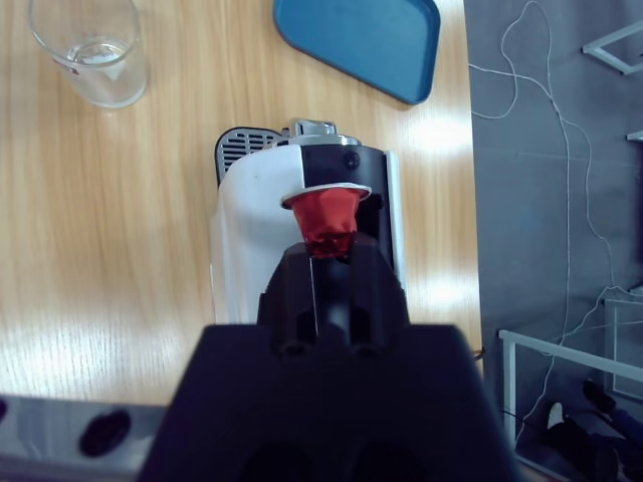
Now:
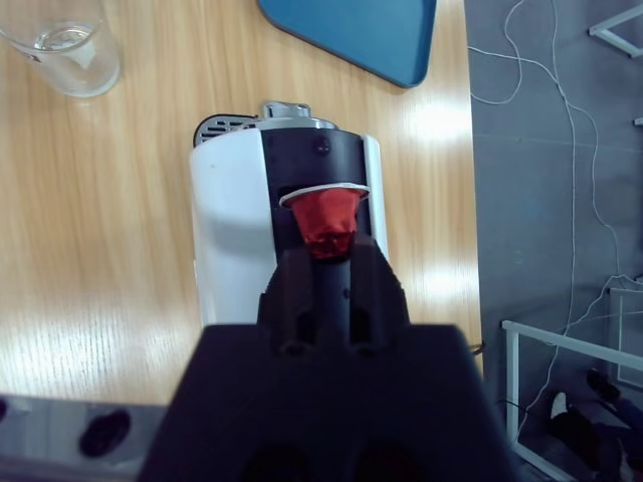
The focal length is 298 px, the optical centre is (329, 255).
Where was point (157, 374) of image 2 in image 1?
[172, 374]
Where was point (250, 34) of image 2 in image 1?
[268, 52]
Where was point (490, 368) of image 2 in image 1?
[489, 374]
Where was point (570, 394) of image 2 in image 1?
[566, 404]
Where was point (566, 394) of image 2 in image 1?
[562, 404]
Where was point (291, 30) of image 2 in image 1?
[306, 49]
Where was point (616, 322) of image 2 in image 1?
[611, 333]
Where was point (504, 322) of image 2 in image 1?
[501, 332]
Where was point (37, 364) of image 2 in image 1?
[57, 362]
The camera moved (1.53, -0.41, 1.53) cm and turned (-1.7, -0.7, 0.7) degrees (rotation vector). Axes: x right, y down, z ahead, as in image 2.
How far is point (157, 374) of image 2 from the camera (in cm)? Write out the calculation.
Same point in image 1: (172, 374)
Lens distortion: small
With the camera's turn undone = (172, 374) rotated by (1.7, 0.7, -0.7) degrees = (180, 365)
Shift in x = 180 - 157 = 23 px
Pixels from centre = 180 - 329 = -149 px
Depth = (focal length * move right - pixels from centre * move ahead) / shift = (298 * 1.53 - (-149) * 1.53) / 23 = (455.94 - (-227.97)) / 23 = 683.91 / 23 = 29.7 cm
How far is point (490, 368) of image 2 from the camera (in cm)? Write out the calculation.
Same point in image 1: (489, 374)
Lens distortion: small
With the camera's turn undone = (489, 374) rotated by (1.7, 0.7, -0.7) degrees = (493, 363)
Shift in y = 363 - 368 = -5 px, too small to triangulate
Depth by eye ~ 164.0 cm
